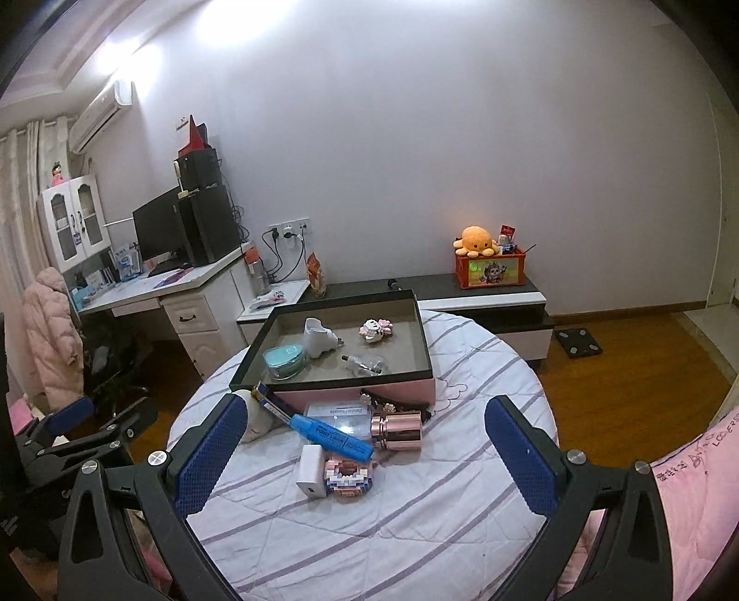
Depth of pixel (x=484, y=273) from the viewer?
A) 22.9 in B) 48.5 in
B)
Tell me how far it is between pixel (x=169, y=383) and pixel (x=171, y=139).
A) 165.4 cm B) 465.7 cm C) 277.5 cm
A)
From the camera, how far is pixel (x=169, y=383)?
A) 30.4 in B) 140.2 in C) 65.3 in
C)
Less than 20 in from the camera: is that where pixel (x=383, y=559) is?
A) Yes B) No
A)
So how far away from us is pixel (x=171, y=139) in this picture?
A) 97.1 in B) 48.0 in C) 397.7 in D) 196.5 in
B)
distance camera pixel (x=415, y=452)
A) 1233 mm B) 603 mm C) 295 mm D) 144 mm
C)
